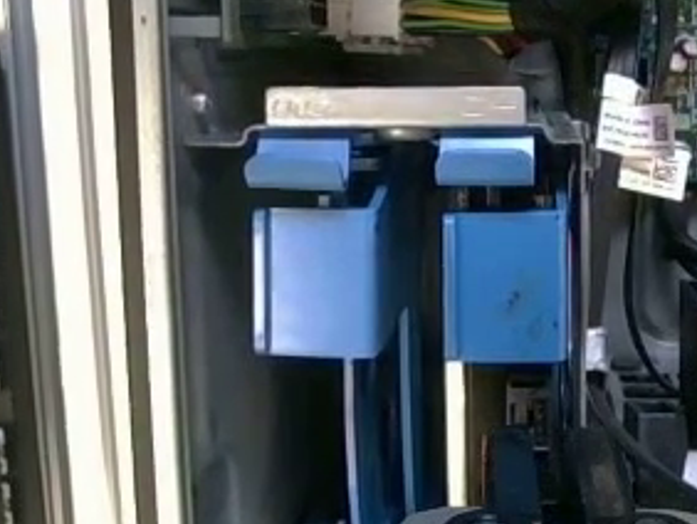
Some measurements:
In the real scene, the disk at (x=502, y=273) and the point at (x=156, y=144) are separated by 6.1 cm, point to point.
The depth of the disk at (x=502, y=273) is 16.8 cm.
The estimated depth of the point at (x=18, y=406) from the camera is 35.6 cm.
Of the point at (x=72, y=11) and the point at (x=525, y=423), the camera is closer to the point at (x=525, y=423).
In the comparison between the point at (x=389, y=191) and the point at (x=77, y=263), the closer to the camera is the point at (x=389, y=191).
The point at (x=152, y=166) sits 16.1 cm from the camera.
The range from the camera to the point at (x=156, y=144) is 16.0 cm.
